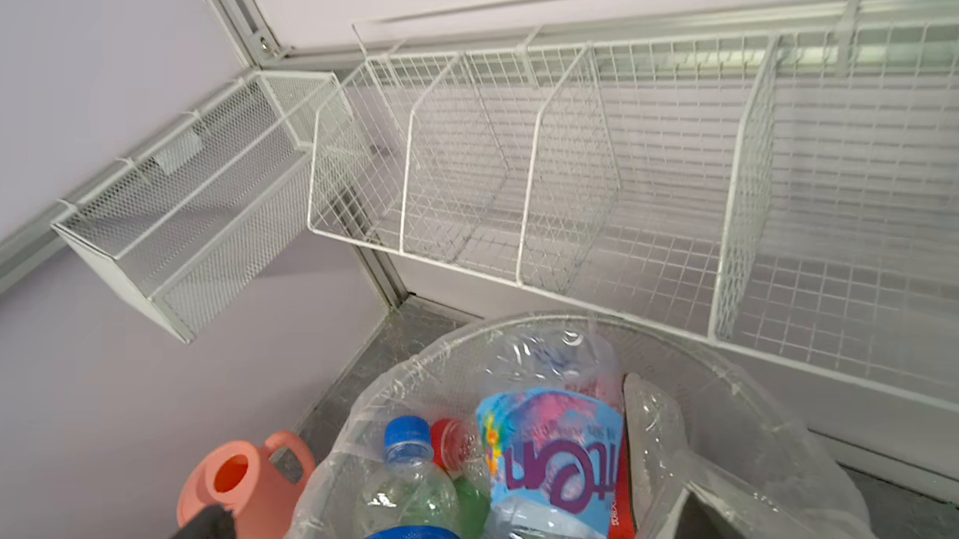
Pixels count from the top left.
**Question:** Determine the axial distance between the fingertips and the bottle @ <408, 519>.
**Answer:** About 122 mm along the axis.

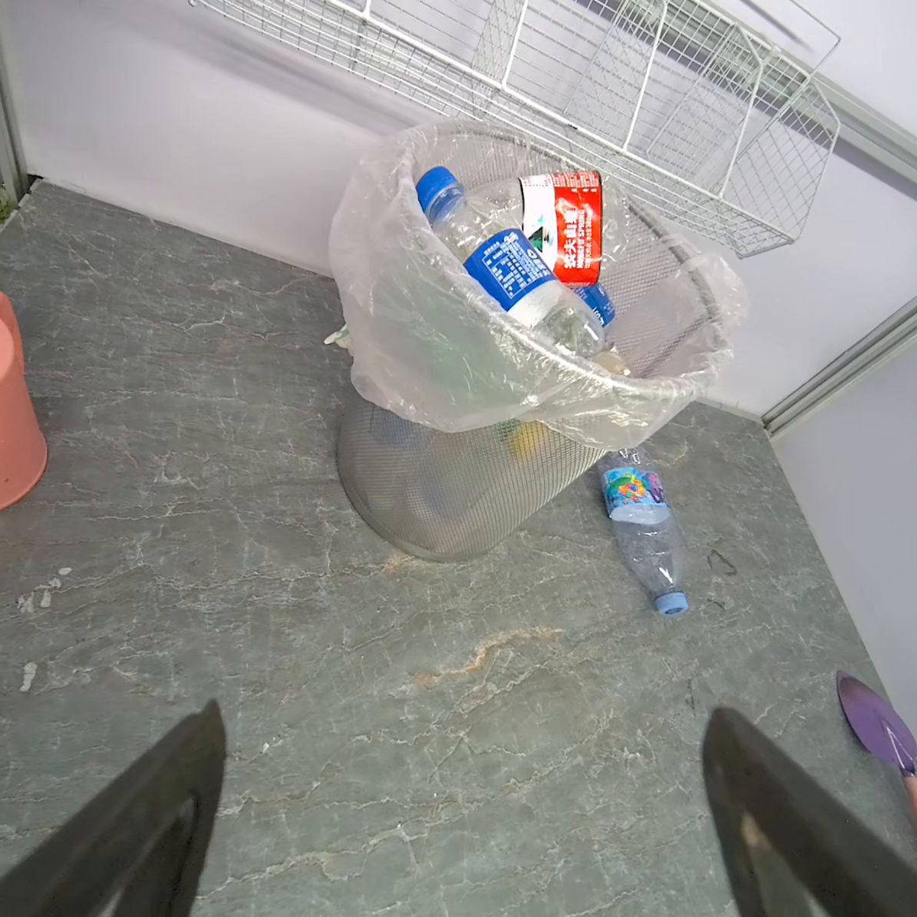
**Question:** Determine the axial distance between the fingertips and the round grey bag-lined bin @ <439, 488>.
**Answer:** About 298 mm along the axis.

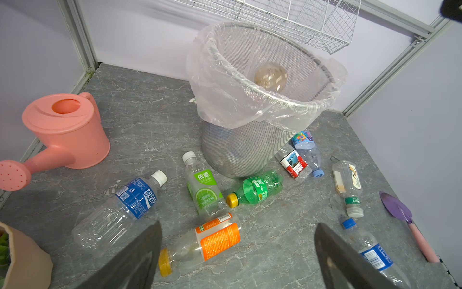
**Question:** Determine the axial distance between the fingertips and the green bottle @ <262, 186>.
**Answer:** About 248 mm along the axis.

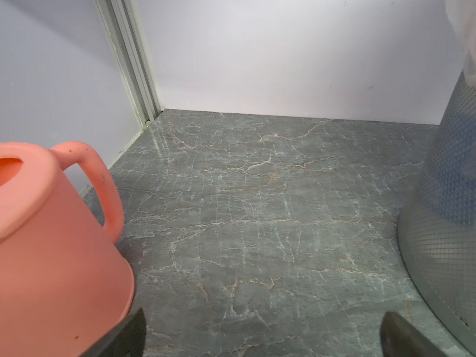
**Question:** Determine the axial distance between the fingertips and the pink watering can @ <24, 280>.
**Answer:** About 24 mm along the axis.

